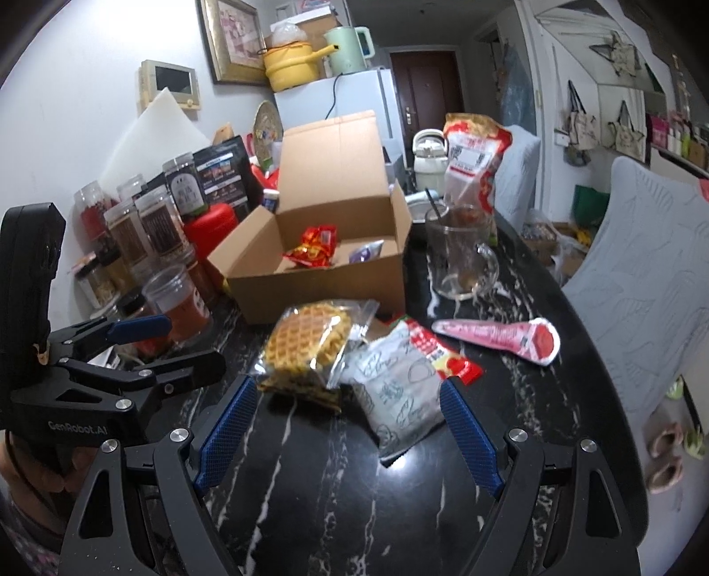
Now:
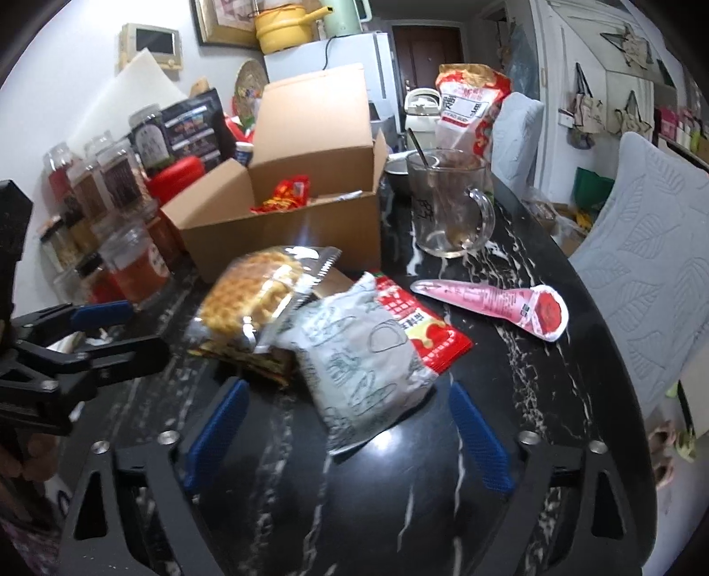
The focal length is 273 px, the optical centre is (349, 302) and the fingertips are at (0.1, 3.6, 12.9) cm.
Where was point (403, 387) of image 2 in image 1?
[433, 406]
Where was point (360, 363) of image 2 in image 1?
[402, 391]
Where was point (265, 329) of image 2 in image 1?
[332, 370]
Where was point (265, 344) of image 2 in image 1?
[333, 381]
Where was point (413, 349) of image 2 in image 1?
[439, 378]
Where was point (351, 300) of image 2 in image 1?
[393, 345]
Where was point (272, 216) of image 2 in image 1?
[316, 271]
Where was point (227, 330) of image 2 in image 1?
[296, 371]
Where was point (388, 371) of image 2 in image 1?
[423, 396]
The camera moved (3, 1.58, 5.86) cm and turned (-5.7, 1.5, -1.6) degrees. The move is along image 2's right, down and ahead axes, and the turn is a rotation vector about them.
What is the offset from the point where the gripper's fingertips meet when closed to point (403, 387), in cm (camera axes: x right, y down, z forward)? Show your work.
In image 1: (433, 406)
Lens distortion: too large to triangulate
Depth ≈ 16.3 cm
Right of the camera ≈ 3.4 cm
Down from the camera ≈ 5.3 cm
From the fingertips = (right, down, depth) - fingertips = (3.4, 5.3, 16.3) - (0.1, 3.6, 12.9) = (3.3, 1.7, 3.4) cm
Would closing now pinch that exact spot? no
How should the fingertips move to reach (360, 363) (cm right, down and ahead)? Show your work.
In image 1: (402, 391)
Lens distortion: too large to triangulate
Depth ≈ 16.2 cm
Right of the camera = (x - centre x) · depth / focal length = (360 - 349) · 16.2 / 273 = 0.7 cm
Down from the camera = (y - centre y) · depth / focal length = (363 - 302) · 16.2 / 273 = 3.6 cm
From the fingertips = (right, down, depth) - fingertips = (0.7, 3.6, 16.2) - (0.1, 3.6, 12.9) = (0.6, 0.0, 3.3) cm
Would closing now pinch that exact spot? no
